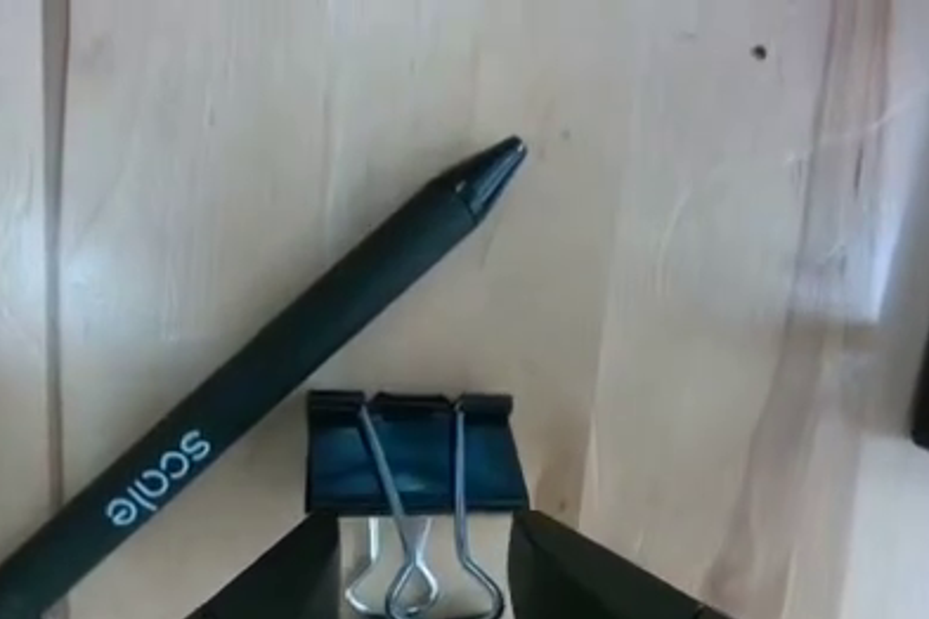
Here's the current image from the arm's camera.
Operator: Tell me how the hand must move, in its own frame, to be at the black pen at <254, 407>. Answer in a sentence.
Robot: Relative to the gripper's fingertips, the black pen at <254, 407> is positioned 27 mm to the left, 18 mm up and 11 mm forward.
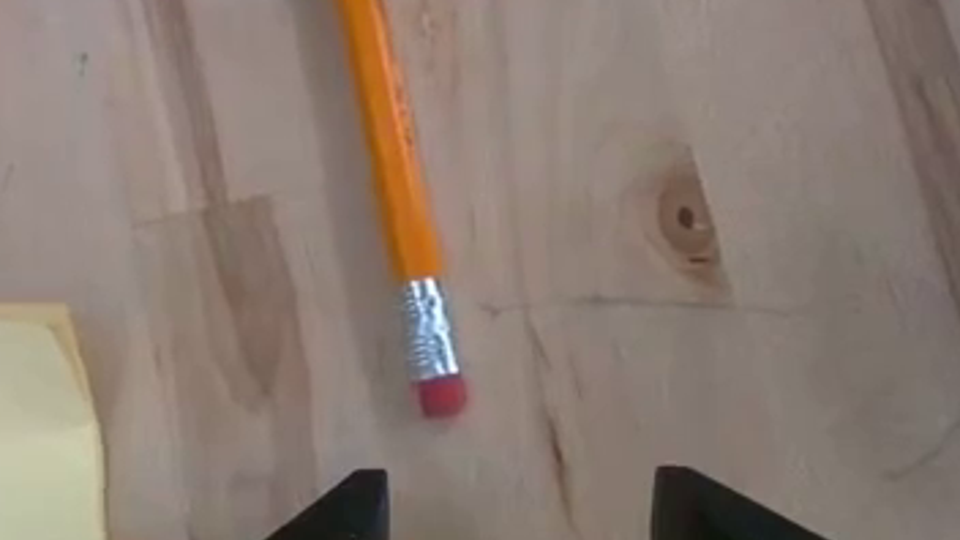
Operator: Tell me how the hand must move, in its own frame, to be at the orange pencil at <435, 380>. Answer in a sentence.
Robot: Relative to the gripper's fingertips, the orange pencil at <435, 380> is positioned 14 mm to the left, 7 mm up and 27 mm forward.
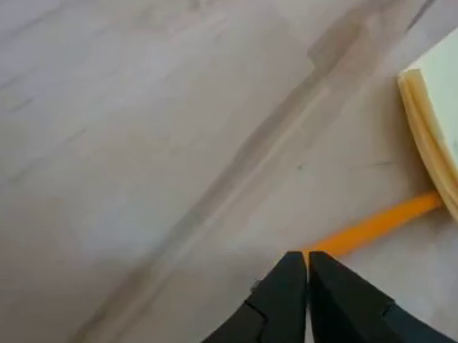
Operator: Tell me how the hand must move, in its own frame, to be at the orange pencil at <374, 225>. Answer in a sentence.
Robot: Relative to the gripper's fingertips, the orange pencil at <374, 225> is positioned 25 mm to the right, 0 mm up and 29 mm forward.
